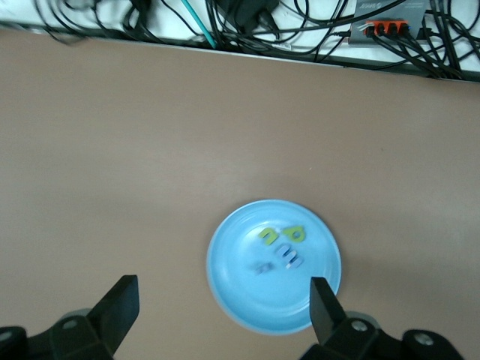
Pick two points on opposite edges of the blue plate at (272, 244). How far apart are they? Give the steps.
Actual size ≈ 20.3 cm
Edge pixels: (231, 317), (314, 214)
Size in pixels = sqrt((314 - 231)^2 + (317 - 214)^2) = 132 px
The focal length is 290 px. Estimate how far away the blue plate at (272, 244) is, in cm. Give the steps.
Distance = focal length * actual size / size in pixels = 290 * 20.3 / 132 = 44.6 cm
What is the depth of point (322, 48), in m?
0.464
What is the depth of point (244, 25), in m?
0.475
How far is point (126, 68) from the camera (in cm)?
52.6
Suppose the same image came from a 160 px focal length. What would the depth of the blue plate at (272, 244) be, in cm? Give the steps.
Distance = focal length * actual size / size in pixels = 160 * 20.3 / 132 = 24.6 cm
